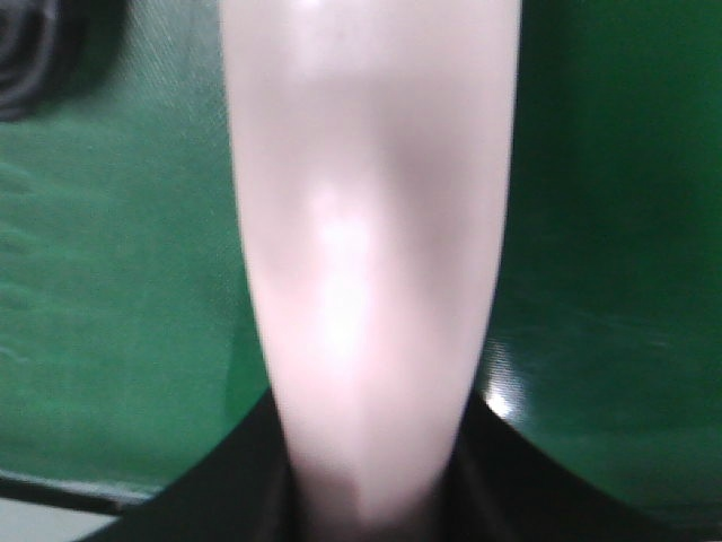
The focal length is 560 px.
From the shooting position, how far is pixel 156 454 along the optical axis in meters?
0.210

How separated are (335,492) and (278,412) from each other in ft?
0.050

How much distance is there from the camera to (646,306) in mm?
168

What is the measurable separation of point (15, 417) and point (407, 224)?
196mm

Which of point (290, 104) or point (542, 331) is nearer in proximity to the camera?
point (290, 104)

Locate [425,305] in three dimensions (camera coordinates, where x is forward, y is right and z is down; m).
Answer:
(0.078, 0.009, 0.008)

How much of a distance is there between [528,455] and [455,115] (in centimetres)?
4.7

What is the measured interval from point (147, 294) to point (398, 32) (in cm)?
13.8

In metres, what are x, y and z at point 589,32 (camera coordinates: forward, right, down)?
(0.124, 0.050, -0.048)

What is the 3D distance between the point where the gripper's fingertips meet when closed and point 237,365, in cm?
8.2

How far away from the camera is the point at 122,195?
16.4 cm

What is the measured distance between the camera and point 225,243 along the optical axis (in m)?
0.170

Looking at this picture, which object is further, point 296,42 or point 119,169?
point 119,169

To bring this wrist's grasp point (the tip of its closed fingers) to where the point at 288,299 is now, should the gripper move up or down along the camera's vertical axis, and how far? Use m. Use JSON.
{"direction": "up", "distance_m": 0.023}

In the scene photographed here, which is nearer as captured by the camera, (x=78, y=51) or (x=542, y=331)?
(x=78, y=51)

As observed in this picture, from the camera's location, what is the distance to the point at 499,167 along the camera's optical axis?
0.262 feet

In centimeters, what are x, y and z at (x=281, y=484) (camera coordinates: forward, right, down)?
(7.2, -1.1, 3.0)

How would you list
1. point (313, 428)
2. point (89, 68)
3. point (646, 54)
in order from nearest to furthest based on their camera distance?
point (313, 428)
point (646, 54)
point (89, 68)

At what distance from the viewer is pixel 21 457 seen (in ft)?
0.597

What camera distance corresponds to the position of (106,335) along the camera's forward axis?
0.185 metres

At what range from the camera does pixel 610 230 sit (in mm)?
157

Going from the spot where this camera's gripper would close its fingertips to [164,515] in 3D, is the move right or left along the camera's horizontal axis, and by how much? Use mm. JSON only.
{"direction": "left", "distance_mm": 23}

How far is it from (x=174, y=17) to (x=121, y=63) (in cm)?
2.0

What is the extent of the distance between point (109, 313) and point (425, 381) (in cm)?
13.5

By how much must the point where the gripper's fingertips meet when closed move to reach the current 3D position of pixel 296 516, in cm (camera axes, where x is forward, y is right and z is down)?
(-3.6, -1.0, 1.0)

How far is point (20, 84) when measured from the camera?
0.134 m

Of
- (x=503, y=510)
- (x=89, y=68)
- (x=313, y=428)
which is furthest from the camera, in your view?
(x=89, y=68)
